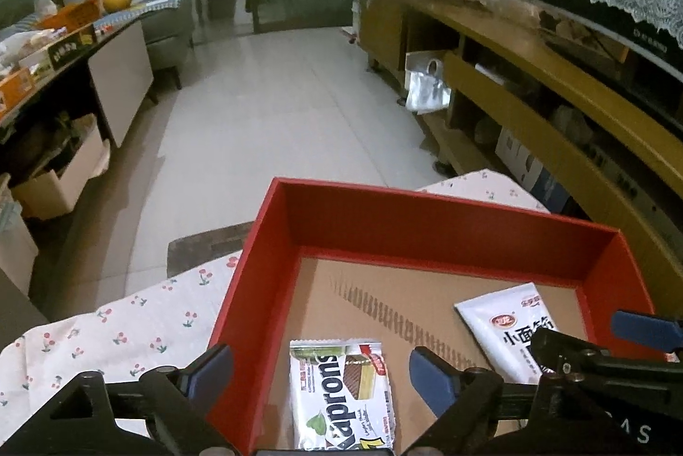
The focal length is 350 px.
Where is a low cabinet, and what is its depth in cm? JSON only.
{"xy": [119, 77], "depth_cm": 78.4}
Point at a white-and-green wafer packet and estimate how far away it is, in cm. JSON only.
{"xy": [342, 391], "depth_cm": 19.6}
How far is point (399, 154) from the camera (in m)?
0.889
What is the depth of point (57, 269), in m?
0.494
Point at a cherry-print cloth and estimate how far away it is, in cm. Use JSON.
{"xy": [135, 329], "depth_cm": 24.0}
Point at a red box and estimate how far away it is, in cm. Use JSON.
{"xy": [418, 221], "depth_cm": 24.9}
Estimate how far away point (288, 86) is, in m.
1.222
